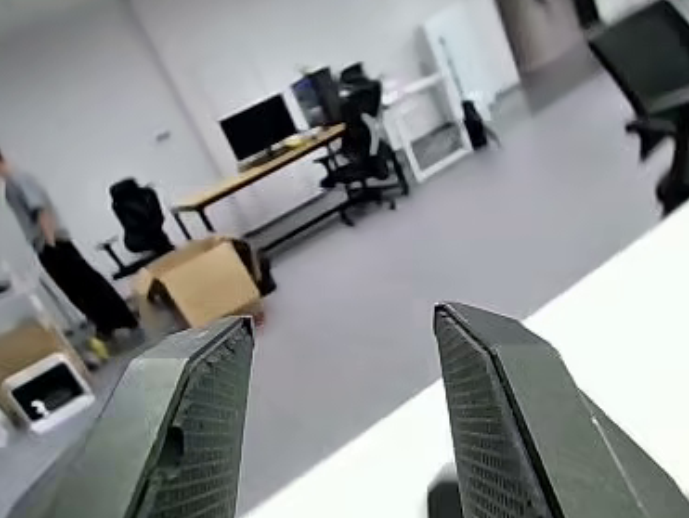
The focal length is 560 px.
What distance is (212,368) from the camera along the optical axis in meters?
0.076

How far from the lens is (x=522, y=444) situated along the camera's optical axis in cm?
6.3

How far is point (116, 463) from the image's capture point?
58mm

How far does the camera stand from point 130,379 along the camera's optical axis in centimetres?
7.0

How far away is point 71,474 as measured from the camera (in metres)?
0.058

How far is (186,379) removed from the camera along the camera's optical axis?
70 millimetres

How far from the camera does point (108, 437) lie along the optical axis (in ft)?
0.202

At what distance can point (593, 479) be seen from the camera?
0.058 metres

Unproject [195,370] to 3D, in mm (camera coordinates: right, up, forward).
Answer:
(-20, -15, 72)

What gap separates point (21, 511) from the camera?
5.5 cm

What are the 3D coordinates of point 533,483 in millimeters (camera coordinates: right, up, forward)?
(20, -24, 59)
